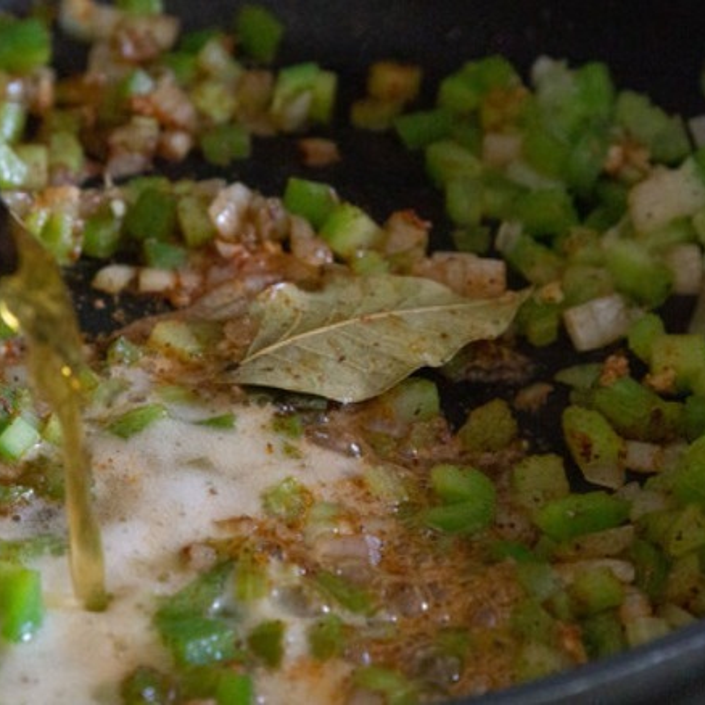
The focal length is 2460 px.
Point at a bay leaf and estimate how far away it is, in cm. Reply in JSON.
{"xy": [362, 333], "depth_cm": 45.1}
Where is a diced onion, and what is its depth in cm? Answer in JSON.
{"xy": [667, 197], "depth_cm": 48.5}
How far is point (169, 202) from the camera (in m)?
0.484
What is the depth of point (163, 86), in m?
0.512
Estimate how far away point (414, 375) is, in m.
0.451
